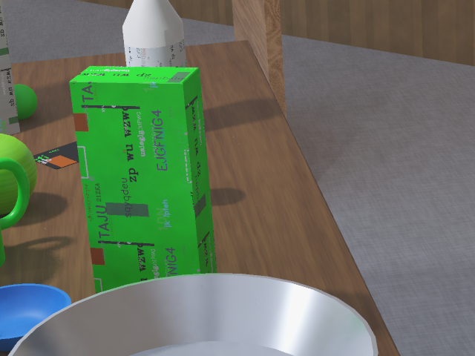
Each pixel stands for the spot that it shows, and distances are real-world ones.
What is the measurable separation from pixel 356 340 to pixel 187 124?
0.209 metres

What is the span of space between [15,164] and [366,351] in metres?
0.406

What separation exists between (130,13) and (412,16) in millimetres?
2448

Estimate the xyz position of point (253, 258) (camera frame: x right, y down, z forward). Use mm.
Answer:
(13, 66, 1047)

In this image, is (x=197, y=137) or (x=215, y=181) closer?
(x=197, y=137)

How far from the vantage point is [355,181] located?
282.2cm

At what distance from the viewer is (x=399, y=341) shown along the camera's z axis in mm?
2134

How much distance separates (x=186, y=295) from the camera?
918 mm

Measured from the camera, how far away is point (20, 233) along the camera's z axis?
1.131 metres

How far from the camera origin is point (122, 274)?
99.3cm

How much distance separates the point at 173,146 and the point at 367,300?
0.616 feet

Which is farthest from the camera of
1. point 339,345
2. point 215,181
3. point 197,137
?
point 215,181

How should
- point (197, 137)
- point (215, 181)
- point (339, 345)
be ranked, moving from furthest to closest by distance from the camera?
1. point (215, 181)
2. point (197, 137)
3. point (339, 345)

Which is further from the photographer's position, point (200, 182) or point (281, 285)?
point (200, 182)

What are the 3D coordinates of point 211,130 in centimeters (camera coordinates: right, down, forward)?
(-2.7, -5.0, 135.5)

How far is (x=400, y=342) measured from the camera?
6.993 feet

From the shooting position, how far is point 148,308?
0.913 meters

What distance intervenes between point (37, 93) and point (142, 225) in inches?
23.50

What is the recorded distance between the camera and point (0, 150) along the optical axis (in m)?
1.142

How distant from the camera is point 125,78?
0.940m

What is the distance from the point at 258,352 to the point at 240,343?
0.064 feet

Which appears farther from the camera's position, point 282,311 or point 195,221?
point 195,221

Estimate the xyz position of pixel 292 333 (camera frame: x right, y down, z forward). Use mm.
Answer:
(38, 109, 889)
